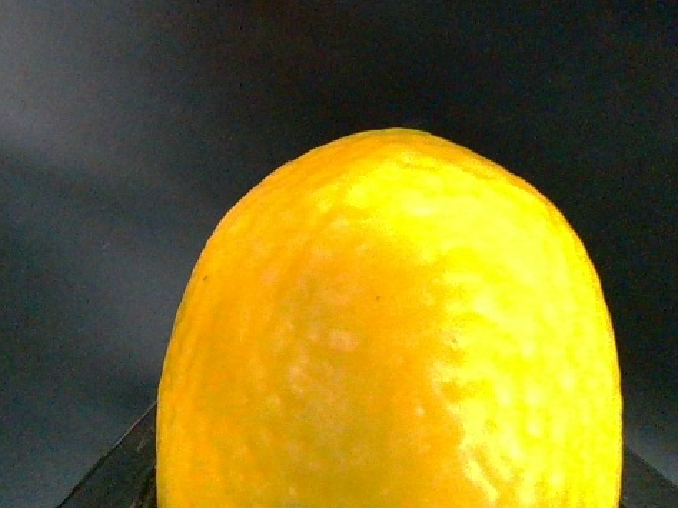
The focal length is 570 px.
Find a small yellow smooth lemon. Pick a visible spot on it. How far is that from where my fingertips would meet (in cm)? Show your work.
Where the fingertips would meet: at (348, 379), depth ~ 10.0 cm
Small yellow smooth lemon: at (389, 374), depth ~ 6.0 cm
Forward = object depth - fingertip depth = 6.0 - 10.0 = -4.0 cm
Right of the fingertips ~ 0.1 cm
Down from the fingertips ~ -1.0 cm
Straight-line distance = sqrt(forward**2 + right**2 + down**2) = sqrt((-4.0)**2 + 0.1**2 + (-1.0)**2) = 4.1 cm
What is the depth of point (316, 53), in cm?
18.6
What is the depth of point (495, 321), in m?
0.063
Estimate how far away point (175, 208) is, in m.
0.174
